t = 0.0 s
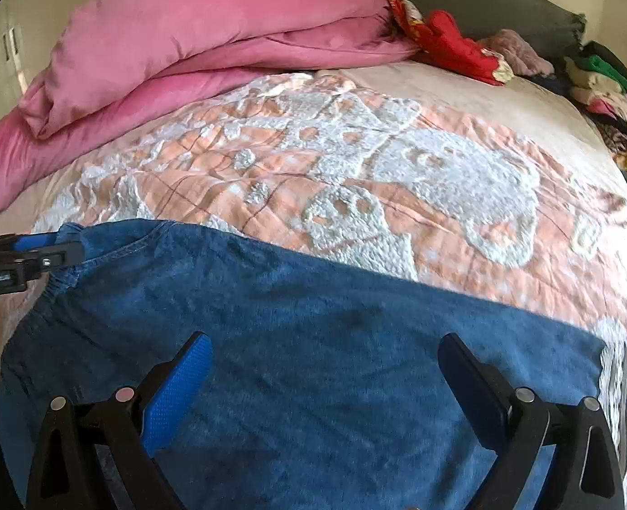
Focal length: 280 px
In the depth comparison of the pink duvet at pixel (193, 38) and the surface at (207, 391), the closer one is the surface at (207, 391).
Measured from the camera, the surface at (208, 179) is 23.0 cm away.
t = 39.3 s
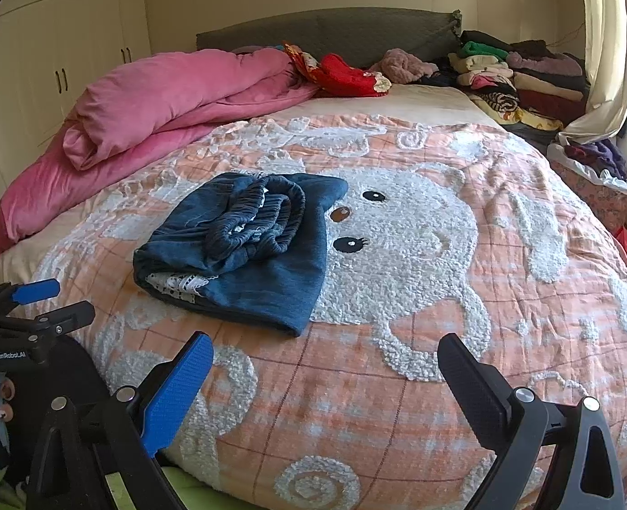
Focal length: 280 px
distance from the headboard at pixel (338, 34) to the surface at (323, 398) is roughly 221.2 cm
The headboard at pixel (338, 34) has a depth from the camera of 155.8 cm.
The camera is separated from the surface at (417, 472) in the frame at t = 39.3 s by 13.6 cm.
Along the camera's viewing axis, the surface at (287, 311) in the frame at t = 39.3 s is 20.7 cm out.
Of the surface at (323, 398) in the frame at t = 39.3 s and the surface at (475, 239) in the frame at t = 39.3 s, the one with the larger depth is the surface at (475, 239) in the frame at t = 39.3 s.
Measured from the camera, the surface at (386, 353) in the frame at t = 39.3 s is 19.4 cm away.
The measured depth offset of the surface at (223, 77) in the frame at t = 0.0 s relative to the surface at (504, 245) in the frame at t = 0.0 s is 24.2 cm.
